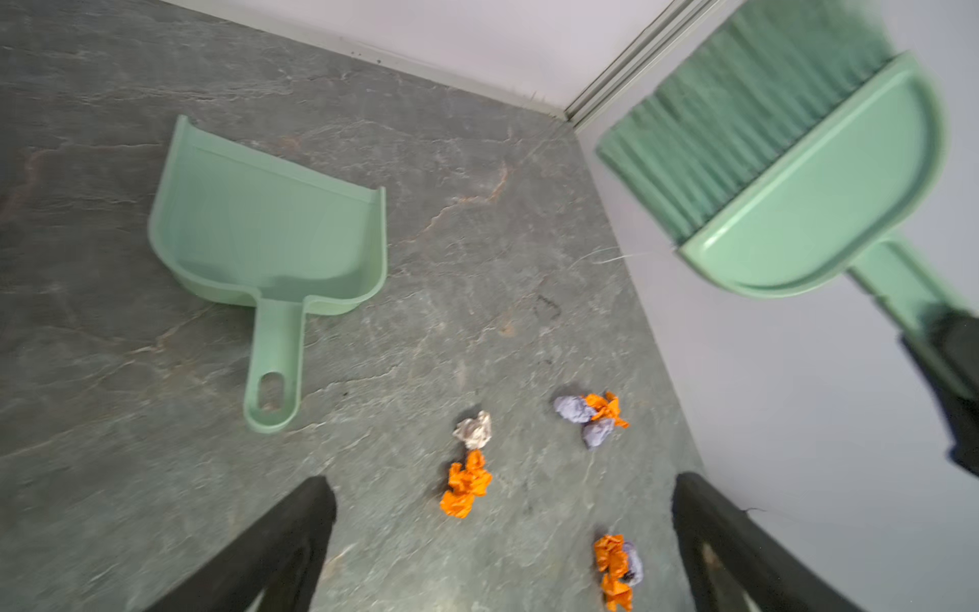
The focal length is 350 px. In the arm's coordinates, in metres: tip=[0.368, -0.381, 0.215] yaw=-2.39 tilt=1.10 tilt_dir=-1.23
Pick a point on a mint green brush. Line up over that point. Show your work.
Mint green brush: pixel (780, 149)
Where the gripper would land: (313, 501)
Offset right in the picture ≈ 0.099 m
Offset up in the picture ≈ 0.126 m
Picture right, in the arm's axes = (cos(yaw), sin(yaw)) = (cos(-2.39), sin(-2.39)) = (-0.731, -0.683)
Picture up, in the arm's axes = (-sin(yaw), cos(yaw)) = (0.683, -0.731)
Move = offset right * picture right + offset up * picture up = 0.099 * (-0.731, -0.683) + 0.126 * (0.683, -0.731) = (0.014, -0.160) m
New position = tip + move = (0.368, -0.381) + (0.014, -0.160) = (0.382, -0.541) m
Length of the move = sqrt(0.014^2 + (-0.160)^2) = 0.161 m
Already lined up (within 0.02 m)? 0.161 >= 0.02, so no
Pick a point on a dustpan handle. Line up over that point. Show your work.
Dustpan handle: pixel (280, 317)
Where the gripper would land: (313, 501)
Offset right in the picture ≈ -0.049 m
Offset up in the picture ≈ 0.100 m
Picture right, in the arm's axes = (cos(yaw), sin(yaw)) = (cos(-2.39), sin(-2.39)) = (-0.731, -0.683)
Picture up, in the arm's axes = (-sin(yaw), cos(yaw)) = (0.683, -0.731)
Move = offset right * picture right + offset up * picture up = -0.049 * (-0.731, -0.683) + 0.100 * (0.683, -0.731) = (0.104, -0.040) m
New position = tip + move = (0.368, -0.381) + (0.104, -0.040) = (0.472, -0.421) m
Length of the move = sqrt(0.104^2 + (-0.040)^2) = 0.111 m
Already lined up (within 0.02 m)? 0.111 >= 0.02, so no
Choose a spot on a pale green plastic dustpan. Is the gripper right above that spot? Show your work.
Pale green plastic dustpan: pixel (270, 236)
Where the gripper would land: (313, 501)
Offset right in the picture ≈ -0.070 m
Offset up in the picture ≈ 0.165 m
Picture right, in the arm's axes = (cos(yaw), sin(yaw)) = (cos(-2.39), sin(-2.39)) = (-0.731, -0.683)
Picture up, in the arm's axes = (-sin(yaw), cos(yaw)) = (0.683, -0.731)
Move = offset right * picture right + offset up * picture up = -0.070 * (-0.731, -0.683) + 0.165 * (0.683, -0.731) = (0.164, -0.073) m
New position = tip + move = (0.368, -0.381) + (0.164, -0.073) = (0.532, -0.454) m
Length of the move = sqrt(0.164^2 + (-0.073)^2) = 0.180 m
Lined up (within 0.02 m)? 0.180 >= 0.02, so no
